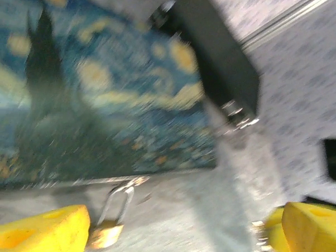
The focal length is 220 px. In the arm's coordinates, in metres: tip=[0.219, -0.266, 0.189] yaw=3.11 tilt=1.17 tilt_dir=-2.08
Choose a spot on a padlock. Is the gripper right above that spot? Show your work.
Padlock: at (108, 232)
Going straight down, the gripper lands at: (88, 229)
Error right in the picture ≈ 0.049 m
Error up in the picture ≈ 0.005 m
Picture right, in the arm's axes = (cos(yaw), sin(yaw)) = (cos(3.11), sin(3.11)) = (-1.000, 0.032)
Picture up, in the arm's axes = (-sin(yaw), cos(yaw)) = (-0.032, -1.000)
Move = error right × picture right + error up × picture up = 0.049 × (-1.000, 0.032) + 0.005 × (-0.032, -1.000) = (-0.049, -0.003) m
Target = tip + move = (0.219, -0.266) + (-0.049, -0.003) = (0.170, -0.269) m
Length of the move = √((-0.049)² + (-0.003)²) = 0.049 m
Lined up (within 0.02 m)? 0.049 ≥ 0.02, so no
